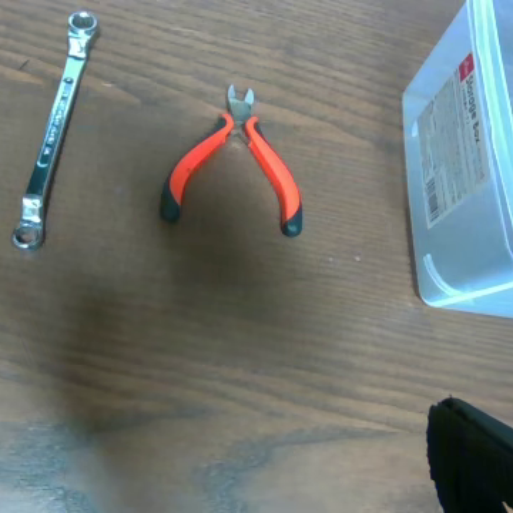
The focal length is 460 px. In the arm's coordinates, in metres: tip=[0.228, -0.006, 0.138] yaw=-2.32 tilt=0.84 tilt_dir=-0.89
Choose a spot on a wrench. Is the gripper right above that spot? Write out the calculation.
Wrench: pixel (29, 230)
Going straight down, the gripper lands at: (155, 429)
Gap right in the image ~ -0.075 m
Gap up in the image ~ 0.102 m
Image right, in the arm's axes = (cos(yaw), sin(yaw)) = (cos(-2.32), sin(-2.32)) = (-0.681, -0.732)
Image up, in the arm's axes = (-sin(yaw), cos(yaw)) = (0.732, -0.681)
Move = gap right * image right + gap up * image up = -0.075 * (-0.681, -0.732) + 0.102 * (0.732, -0.681) = (0.126, -0.015) m
Goal = tip + move = (0.228, -0.006) + (0.126, -0.015) = (0.354, -0.021) m
Distance to move = sqrt(0.126**2 + (-0.015)**2) = 0.127 m
Lined up (within 0.02 m)? 0.127 >= 0.02, so no
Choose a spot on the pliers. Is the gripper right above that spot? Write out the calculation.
Pliers: pixel (238, 116)
Going straight down, the gripper lands at: (155, 429)
Gap right in the image ~ 0.045 m
Gap up in the image ~ 0.194 m
Image right, in the arm's axes = (cos(yaw), sin(yaw)) = (cos(-2.32), sin(-2.32)) = (-0.681, -0.732)
Image up, in the arm's axes = (-sin(yaw), cos(yaw)) = (0.732, -0.681)
Move = gap right * image right + gap up * image up = 0.045 * (-0.681, -0.732) + 0.194 * (0.732, -0.681) = (0.111, -0.165) m
Goal = tip + move = (0.228, -0.006) + (0.111, -0.165) = (0.339, -0.171) m
Distance to move = sqrt(0.111**2 + (-0.165)**2) = 0.199 m
Lined up (within 0.02 m)? 0.199 >= 0.02, so no
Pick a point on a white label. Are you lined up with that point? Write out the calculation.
White label: pixel (453, 161)
Going straight down, the gripper lands at: (155, 429)
Gap right in the image ~ 0.137 m
Gap up in the image ~ 0.126 m
Image right, in the arm's axes = (cos(yaw), sin(yaw)) = (cos(-2.32), sin(-2.32)) = (-0.681, -0.732)
Image up, in the arm's axes = (-sin(yaw), cos(yaw)) = (0.732, -0.681)
Move = gap right * image right + gap up * image up = 0.137 * (-0.681, -0.732) + 0.126 * (0.732, -0.681) = (-0.001, -0.186) m
Goal = tip + move = (0.228, -0.006) + (-0.001, -0.186) = (0.227, -0.192) m
Distance to move = sqrt((-0.001)**2 + (-0.186)**2) = 0.186 m
Lined up (within 0.02 m)? 0.186 >= 0.02, so no
